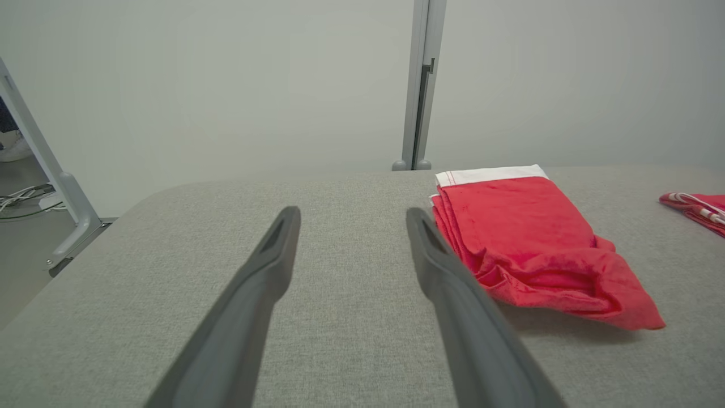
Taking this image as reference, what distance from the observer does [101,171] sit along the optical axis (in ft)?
2.558

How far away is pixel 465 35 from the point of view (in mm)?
610

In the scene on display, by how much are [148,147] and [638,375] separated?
3.238ft

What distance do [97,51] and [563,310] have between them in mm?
949

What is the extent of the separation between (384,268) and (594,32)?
0.752 m

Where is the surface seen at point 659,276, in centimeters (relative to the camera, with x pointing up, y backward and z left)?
(-7.6, -25.1, -28.7)

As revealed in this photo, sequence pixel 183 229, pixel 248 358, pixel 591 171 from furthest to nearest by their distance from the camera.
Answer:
pixel 591 171, pixel 183 229, pixel 248 358

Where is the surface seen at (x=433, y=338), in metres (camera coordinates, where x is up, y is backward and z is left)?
(-0.110, -0.215, -0.057)

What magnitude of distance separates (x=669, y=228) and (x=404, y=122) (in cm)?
53.1

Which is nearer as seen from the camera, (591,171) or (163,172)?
(591,171)

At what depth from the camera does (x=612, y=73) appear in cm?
64.9

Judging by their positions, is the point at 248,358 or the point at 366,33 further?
the point at 366,33

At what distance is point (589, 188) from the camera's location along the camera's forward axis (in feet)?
1.299

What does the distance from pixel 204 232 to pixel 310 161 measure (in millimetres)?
463

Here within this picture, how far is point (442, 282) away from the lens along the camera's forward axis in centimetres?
7.4

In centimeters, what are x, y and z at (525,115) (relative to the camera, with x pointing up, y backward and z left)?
(21.1, -71.0, -42.9)

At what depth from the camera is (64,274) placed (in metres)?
0.302

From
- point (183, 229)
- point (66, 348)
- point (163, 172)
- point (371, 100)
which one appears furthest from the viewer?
point (163, 172)

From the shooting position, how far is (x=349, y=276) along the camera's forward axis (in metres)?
0.268

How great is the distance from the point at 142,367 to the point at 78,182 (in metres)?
0.917

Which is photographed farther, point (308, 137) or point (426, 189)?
point (308, 137)

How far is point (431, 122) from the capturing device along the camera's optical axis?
72.0cm

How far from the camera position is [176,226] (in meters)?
0.357
